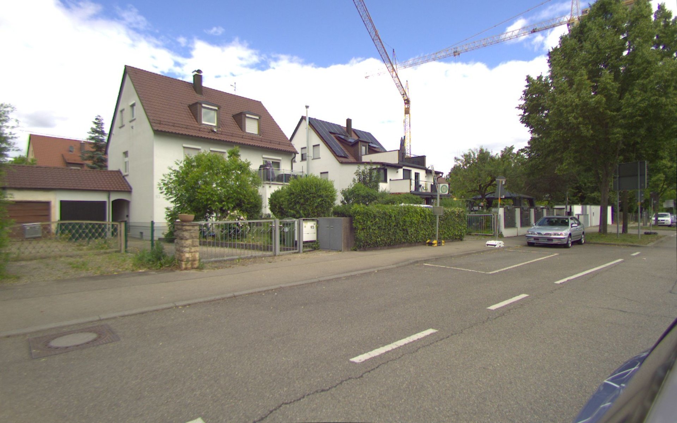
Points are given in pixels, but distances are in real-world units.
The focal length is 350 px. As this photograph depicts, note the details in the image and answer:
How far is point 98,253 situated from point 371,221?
29.5 feet

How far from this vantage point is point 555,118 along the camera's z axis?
1914cm

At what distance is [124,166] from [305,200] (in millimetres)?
18121

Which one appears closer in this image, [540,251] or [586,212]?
[540,251]

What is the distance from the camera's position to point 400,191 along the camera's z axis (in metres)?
28.3

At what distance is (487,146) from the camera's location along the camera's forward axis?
75.5 feet

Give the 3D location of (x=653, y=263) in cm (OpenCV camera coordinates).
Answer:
(957, 160, 1046)

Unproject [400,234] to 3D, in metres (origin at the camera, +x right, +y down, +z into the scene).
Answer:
(2.50, 0.98, 13.24)

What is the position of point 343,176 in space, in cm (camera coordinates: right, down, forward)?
(93, -281, 3237)

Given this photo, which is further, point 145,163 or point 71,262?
point 145,163

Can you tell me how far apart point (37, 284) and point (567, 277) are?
10.8 meters

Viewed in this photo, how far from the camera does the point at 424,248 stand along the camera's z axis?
12.8 meters

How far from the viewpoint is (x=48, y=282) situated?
6372 millimetres

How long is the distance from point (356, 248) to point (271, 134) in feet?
59.7

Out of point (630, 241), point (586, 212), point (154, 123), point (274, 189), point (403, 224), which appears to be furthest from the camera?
point (586, 212)

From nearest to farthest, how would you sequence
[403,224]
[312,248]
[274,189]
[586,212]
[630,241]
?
[312,248], [403,224], [630,241], [274,189], [586,212]

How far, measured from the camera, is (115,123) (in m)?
25.7

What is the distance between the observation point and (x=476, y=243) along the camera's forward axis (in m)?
15.3

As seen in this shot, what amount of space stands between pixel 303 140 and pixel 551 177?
74.0ft

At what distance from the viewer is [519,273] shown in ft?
28.2

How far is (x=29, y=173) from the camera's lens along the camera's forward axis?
21.0m

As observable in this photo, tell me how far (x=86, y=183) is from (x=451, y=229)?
22.0 meters

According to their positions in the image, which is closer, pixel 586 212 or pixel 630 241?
pixel 630 241
